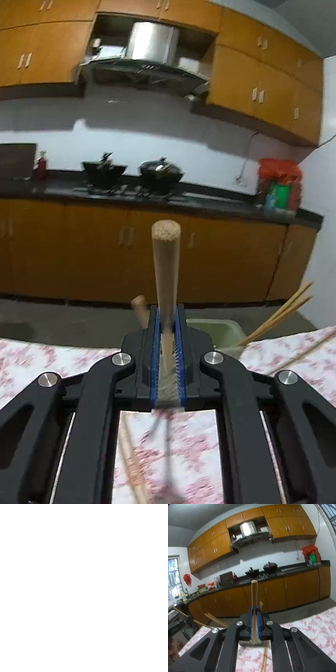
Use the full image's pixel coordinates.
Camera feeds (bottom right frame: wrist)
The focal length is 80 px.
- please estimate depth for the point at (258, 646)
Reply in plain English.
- Roughly 1.0 ft from the viewpoint.
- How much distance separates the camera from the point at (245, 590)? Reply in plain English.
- Roughly 5.0 ft.
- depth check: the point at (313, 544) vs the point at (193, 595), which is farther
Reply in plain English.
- The point at (193, 595).
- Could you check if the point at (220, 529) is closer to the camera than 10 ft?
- Yes.
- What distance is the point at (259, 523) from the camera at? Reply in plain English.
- Approximately 4.9 ft.
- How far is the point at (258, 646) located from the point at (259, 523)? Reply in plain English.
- The distance is about 7.4 ft.
